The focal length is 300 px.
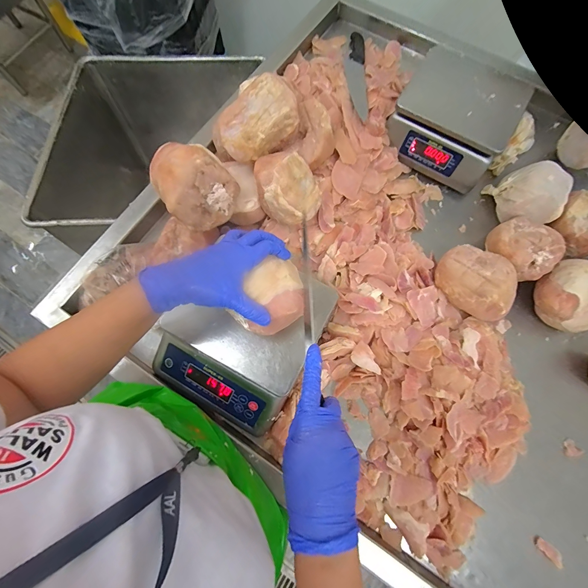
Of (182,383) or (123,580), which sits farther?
(182,383)

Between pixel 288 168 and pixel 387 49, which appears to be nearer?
pixel 288 168

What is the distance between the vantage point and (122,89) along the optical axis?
3.485ft

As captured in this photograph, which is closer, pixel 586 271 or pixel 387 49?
pixel 586 271

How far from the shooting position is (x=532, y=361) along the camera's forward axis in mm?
578

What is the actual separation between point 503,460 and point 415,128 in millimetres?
644

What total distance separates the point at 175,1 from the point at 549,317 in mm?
1508

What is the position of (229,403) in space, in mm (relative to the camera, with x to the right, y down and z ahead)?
(-103, 176, 480)

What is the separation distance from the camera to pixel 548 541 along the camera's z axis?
48.0 centimetres

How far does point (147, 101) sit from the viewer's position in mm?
1121

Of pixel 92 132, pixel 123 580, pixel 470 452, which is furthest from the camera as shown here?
pixel 92 132

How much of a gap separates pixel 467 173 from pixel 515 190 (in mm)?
97

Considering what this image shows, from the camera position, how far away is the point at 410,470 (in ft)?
1.584

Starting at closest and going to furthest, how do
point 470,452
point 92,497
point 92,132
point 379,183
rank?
1. point 92,497
2. point 470,452
3. point 379,183
4. point 92,132

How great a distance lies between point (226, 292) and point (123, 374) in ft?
0.990

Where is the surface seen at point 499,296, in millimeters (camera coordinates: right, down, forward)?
(355, 5, 513)

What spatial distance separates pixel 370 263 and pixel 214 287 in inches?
13.35

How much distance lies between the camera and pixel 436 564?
0.462 meters

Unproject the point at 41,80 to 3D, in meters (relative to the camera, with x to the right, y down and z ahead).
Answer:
(-1.552, -1.311, 1.830)

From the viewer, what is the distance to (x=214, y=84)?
1.085 metres

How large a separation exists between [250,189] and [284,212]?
8.6 centimetres

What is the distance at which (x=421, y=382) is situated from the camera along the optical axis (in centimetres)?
51.0

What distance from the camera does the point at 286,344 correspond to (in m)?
0.452
